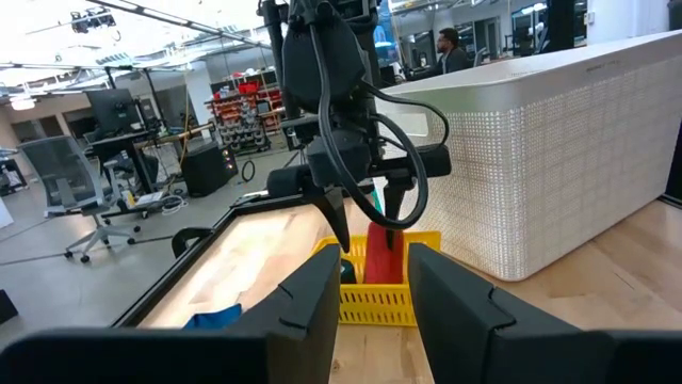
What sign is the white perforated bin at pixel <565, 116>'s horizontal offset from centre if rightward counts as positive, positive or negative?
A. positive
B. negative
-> A
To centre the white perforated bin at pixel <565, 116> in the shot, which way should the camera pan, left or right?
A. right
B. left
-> A
